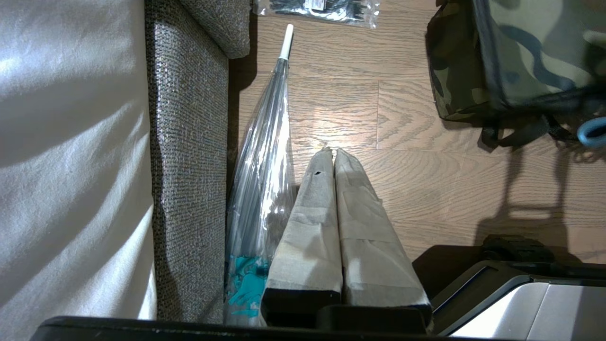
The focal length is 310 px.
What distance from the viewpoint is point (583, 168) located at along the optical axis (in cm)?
57.1

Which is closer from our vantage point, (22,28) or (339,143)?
(22,28)

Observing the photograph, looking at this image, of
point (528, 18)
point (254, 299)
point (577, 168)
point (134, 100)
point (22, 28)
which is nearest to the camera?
point (22, 28)

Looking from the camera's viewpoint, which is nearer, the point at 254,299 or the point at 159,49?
the point at 159,49

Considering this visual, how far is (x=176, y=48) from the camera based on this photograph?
28.7 centimetres

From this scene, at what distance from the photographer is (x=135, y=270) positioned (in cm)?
23.6

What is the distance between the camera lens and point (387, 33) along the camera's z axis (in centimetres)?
58.0

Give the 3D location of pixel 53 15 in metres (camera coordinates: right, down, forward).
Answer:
(-0.132, -0.085, 0.162)

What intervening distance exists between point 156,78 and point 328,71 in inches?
14.93

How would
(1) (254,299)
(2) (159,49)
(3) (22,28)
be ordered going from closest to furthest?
(3) (22,28)
(2) (159,49)
(1) (254,299)

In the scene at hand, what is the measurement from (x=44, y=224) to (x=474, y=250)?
639mm

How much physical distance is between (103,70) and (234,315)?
42.9cm

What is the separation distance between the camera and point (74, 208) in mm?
175

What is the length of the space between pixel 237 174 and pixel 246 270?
164mm

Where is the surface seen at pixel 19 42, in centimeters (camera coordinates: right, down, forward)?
(-13.3, -6.3, 14.4)

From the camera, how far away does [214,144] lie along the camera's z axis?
40.9cm

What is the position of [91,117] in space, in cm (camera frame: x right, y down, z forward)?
(-13.1, -3.7, 19.0)

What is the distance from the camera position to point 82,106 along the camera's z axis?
181 mm

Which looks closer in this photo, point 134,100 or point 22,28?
point 22,28

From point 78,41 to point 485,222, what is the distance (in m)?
0.65

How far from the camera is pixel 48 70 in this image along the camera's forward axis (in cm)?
15.8

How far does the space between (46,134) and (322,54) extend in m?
0.51

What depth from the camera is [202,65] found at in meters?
0.35
